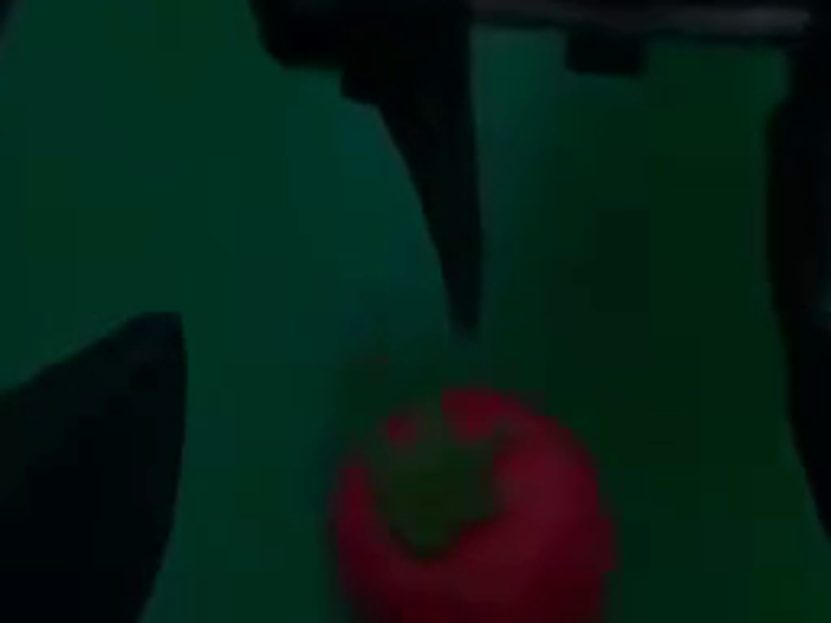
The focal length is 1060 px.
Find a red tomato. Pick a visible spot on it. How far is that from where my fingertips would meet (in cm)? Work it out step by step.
Where the fingertips would meet: at (498, 353), depth: about 10.9 cm
Red tomato: at (472, 527), depth: about 23.9 cm
Ahead = object depth - fingertip depth = 23.9 - 10.9 = 13.0 cm
Right of the fingertips: about 0.7 cm
Down from the fingertips: about 6.2 cm
Total distance = sqrt(ahead^2 + right^2 + down^2) = sqrt(13.0^2 + 0.7^2 + 6.2^2) = 14.4 cm
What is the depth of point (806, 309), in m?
0.247
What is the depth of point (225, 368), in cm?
32.9
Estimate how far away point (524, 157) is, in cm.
37.4
